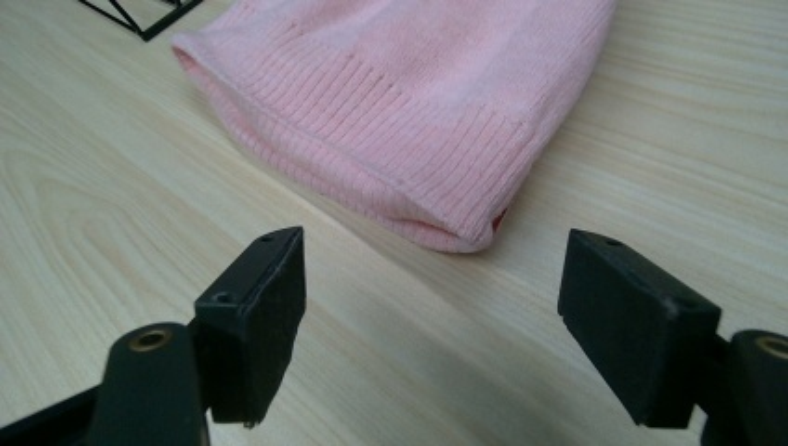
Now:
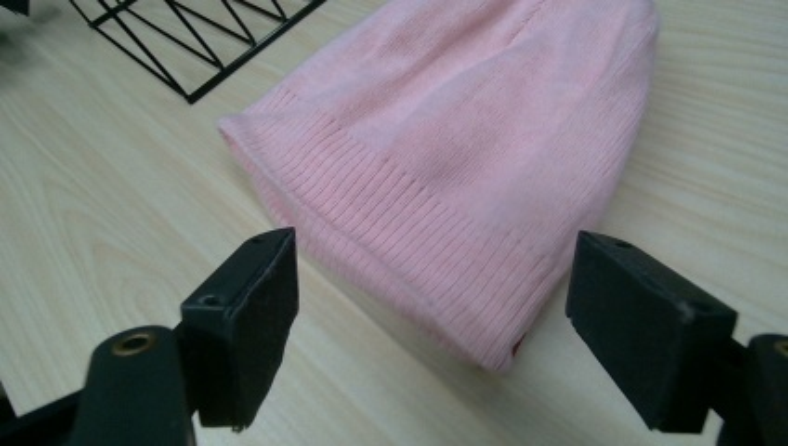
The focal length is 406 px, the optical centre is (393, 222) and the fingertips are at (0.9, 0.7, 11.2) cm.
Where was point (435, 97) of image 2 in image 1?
out of view
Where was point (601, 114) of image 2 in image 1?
out of view
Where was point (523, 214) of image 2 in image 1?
[498, 86]
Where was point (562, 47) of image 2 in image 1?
out of view
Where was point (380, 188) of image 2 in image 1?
[346, 86]
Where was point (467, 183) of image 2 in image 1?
[439, 78]
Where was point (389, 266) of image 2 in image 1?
[357, 158]
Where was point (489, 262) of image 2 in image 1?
[464, 139]
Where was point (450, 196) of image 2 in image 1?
[422, 91]
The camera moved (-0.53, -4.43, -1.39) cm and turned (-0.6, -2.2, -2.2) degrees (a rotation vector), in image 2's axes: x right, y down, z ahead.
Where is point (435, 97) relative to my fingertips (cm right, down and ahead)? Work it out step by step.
Match in image 1: out of view, so can't triangulate
Depth by eye ~ 19.7 cm
Right of the camera = (x - centre x) * depth / focal length = (435 - 393) * 19.7 / 406 = 2.0 cm
Down from the camera = (y - centre y) * depth / focal length = (97 - 222) * 19.7 / 406 = -6.1 cm
Offset = (right, down, depth) - fingertips = (2.0, -6.1, 19.7) - (0.9, 0.7, 11.2) = (1.1, -6.8, 8.5) cm
Would closing now pinch that exact spot? no
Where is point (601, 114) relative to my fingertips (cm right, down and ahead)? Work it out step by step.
Match in image 1: out of view, so can't triangulate
Depth by eye ~ 16.5 cm
Right of the camera = (x - centre x) * depth / focal length = (601 - 393) * 16.5 / 406 = 8.5 cm
Down from the camera = (y - centre y) * depth / focal length = (114 - 222) * 16.5 / 406 = -4.4 cm
Offset = (right, down, depth) - fingertips = (8.5, -4.4, 16.5) - (0.9, 0.7, 11.2) = (7.6, -5.1, 5.3) cm
Would closing now pinch that exact spot? no
